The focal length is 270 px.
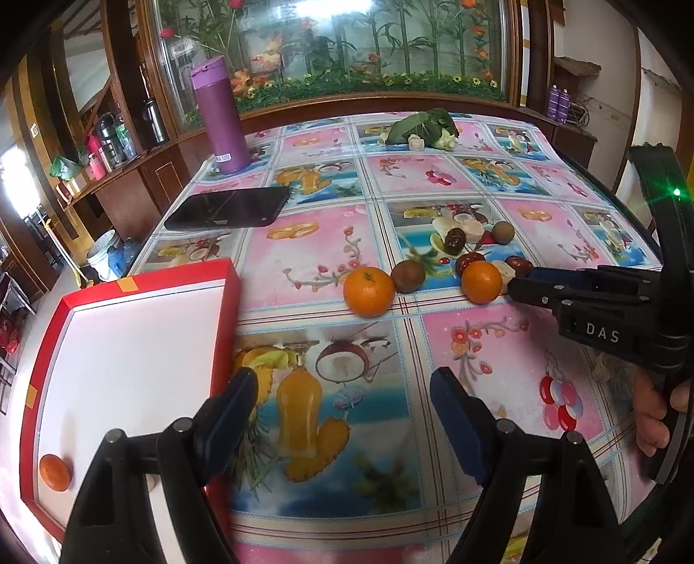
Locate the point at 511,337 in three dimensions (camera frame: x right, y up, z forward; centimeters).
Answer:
(12.2, -2.8, 16.5)

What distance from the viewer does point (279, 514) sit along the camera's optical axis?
4.30 inches

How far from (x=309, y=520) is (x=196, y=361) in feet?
0.438

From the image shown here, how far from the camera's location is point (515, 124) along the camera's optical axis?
1.411 feet

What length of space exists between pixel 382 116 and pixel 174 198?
1.255m

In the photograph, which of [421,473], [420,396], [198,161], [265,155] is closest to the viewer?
[421,473]

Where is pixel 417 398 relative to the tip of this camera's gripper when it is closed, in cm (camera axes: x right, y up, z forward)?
(4.5, -2.5, 1.8)

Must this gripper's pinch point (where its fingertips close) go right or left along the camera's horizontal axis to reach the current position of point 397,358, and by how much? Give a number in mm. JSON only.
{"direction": "right", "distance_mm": 35}

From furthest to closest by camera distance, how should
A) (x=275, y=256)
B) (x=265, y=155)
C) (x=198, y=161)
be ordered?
(x=198, y=161)
(x=265, y=155)
(x=275, y=256)

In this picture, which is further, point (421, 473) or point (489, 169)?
point (489, 169)

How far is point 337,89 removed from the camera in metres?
0.974

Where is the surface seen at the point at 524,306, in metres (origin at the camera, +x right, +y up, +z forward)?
(0.145, -0.006, 0.179)

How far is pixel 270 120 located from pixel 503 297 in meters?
1.250

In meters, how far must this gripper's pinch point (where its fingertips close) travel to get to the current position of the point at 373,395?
0.037

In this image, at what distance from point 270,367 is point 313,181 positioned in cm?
26.0

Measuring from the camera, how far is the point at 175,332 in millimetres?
188

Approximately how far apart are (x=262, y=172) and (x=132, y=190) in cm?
123.5

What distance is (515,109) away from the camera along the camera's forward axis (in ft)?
2.917

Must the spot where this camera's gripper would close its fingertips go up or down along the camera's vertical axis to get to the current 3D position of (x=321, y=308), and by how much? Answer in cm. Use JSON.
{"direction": "up", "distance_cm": 2.8}

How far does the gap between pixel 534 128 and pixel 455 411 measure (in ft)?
2.344

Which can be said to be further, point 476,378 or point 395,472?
point 476,378

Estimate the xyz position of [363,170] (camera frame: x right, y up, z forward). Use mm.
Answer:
(29, 180, 344)

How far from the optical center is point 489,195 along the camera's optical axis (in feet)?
0.927

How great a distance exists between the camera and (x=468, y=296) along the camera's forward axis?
0.602ft

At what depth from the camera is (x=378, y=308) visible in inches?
6.91

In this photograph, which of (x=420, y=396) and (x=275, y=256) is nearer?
(x=420, y=396)

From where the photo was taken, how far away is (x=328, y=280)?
218 mm
